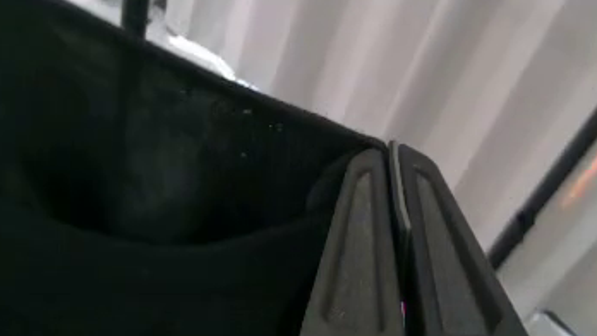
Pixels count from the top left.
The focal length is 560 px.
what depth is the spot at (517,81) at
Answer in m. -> approx. 1.32 m
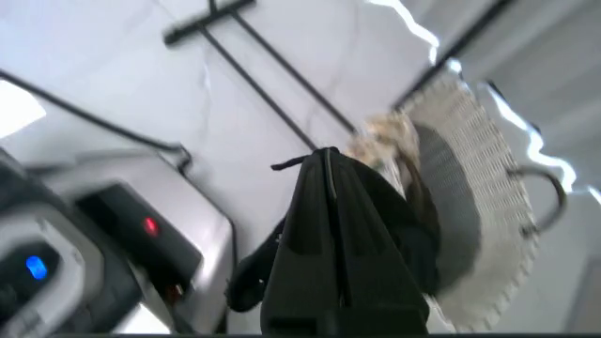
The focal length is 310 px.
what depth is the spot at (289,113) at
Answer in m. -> approx. 1.10 m
